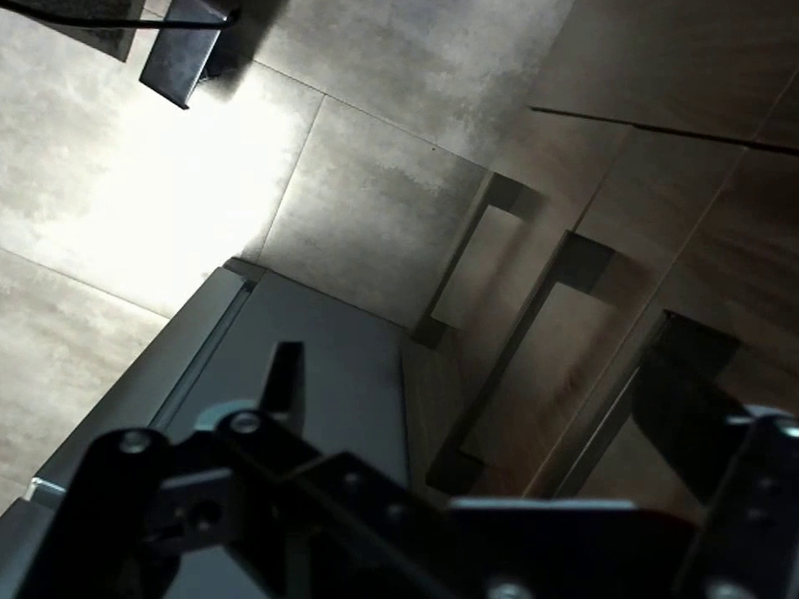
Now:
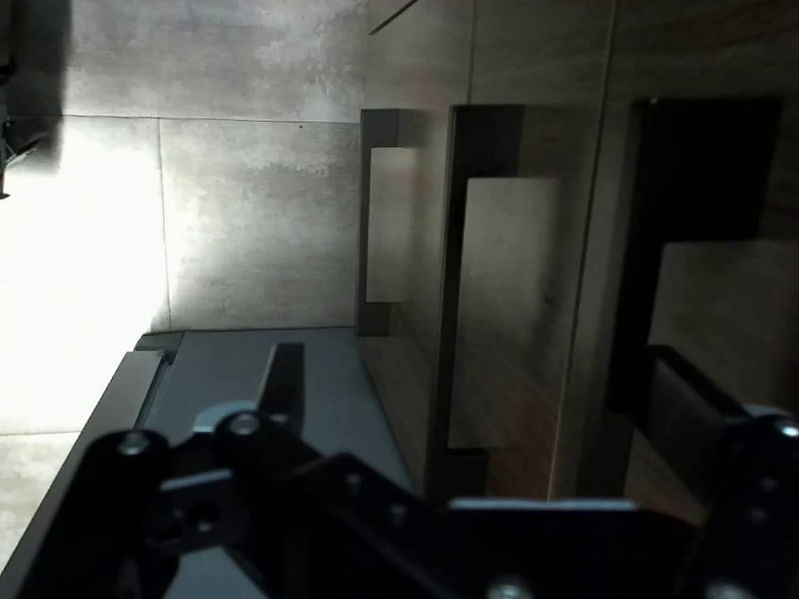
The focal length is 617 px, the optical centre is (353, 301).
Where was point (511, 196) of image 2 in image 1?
[579, 304]
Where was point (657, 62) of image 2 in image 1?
[696, 282]
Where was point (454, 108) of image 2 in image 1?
[565, 232]
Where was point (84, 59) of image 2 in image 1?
[290, 23]
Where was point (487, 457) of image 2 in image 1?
[483, 468]
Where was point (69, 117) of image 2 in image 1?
[257, 63]
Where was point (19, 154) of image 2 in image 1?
[209, 78]
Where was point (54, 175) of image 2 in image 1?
[224, 103]
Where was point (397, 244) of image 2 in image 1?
[474, 283]
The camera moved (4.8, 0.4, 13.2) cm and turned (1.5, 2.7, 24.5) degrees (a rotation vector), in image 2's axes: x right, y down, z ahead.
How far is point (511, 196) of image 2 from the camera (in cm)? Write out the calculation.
In image 1: (579, 304)
Lens distortion: small
With the camera's turn undone = (579, 304) rotated by (-1.5, -2.7, -24.5) degrees = (532, 233)
Shift in y = 233 - 196 = 37 px
Pixels from centre = 233 - 301 = -68 px
Depth = (focal length · move down - pixels from centre · move ahead) / shift = (617 · 0.4 - (-68) · 13.2) / 37 = (246.8 - (-897.6)) / 37 = 1144.4 / 37 = 30.9 cm
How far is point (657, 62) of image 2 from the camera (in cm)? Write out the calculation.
In image 1: (696, 282)
Lens distortion: small
With the camera's turn undone = (696, 282) rotated by (-1.5, -2.7, -24.5) degrees = (625, 167)
Shift in y = 167 - 62 = 105 px
Pixels from centre = 167 - 301 = -134 px
Depth = (focal length · move down - pixels from centre · move ahead) / shift = (617 · 0.4 - (-134) · 13.2) / 105 = (246.8 - (-1768.8)) / 105 = 2015.6 / 105 = 19.2 cm
